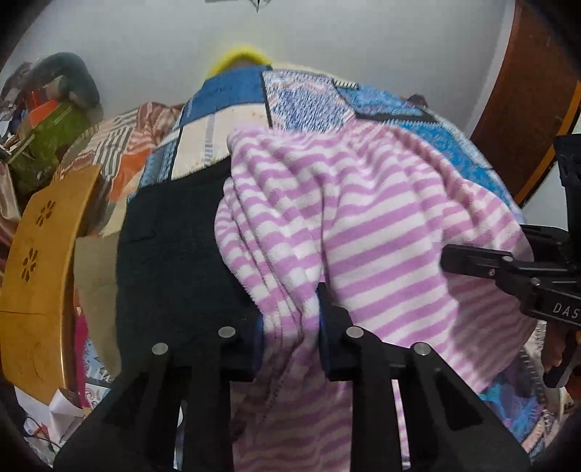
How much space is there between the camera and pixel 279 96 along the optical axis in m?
0.362

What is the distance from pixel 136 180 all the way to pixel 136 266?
0.951 feet

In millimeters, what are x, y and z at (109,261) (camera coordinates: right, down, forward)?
(-189, 28, 173)

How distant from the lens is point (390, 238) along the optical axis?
4.35 inches

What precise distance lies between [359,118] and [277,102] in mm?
158

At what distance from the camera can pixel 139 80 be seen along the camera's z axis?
780 mm

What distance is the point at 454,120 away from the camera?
4.767 feet

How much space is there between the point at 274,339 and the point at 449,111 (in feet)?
7.207

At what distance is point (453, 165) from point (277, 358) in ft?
1.272

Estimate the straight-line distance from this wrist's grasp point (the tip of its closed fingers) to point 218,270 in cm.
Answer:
5.8

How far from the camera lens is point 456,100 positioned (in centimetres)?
125.9

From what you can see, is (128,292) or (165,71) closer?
(128,292)

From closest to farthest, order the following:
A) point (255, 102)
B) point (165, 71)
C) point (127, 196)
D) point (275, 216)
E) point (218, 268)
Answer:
point (275, 216) < point (218, 268) < point (127, 196) < point (255, 102) < point (165, 71)

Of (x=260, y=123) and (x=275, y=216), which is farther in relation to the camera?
(x=260, y=123)

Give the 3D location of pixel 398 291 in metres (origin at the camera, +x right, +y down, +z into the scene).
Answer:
(0.056, 0.030, 0.105)

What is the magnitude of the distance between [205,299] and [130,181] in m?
0.368

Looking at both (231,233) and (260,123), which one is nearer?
(231,233)

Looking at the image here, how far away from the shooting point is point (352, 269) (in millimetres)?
111

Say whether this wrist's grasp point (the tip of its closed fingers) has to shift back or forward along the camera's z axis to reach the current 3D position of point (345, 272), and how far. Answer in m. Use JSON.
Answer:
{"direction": "back", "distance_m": 0.019}

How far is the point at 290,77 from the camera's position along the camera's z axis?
0.394 metres

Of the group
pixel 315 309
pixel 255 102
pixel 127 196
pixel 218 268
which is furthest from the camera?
pixel 255 102

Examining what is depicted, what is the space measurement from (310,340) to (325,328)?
16 millimetres

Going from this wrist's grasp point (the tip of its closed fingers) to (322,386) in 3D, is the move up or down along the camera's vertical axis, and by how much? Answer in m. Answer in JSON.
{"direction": "down", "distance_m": 0.038}

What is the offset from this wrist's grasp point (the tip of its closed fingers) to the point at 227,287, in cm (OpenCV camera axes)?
(-4.4, 0.2, 1.8)

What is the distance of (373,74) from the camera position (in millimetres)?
1090

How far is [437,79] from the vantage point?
3.610ft

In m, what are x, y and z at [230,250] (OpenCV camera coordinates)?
(-0.035, 0.009, 0.124)
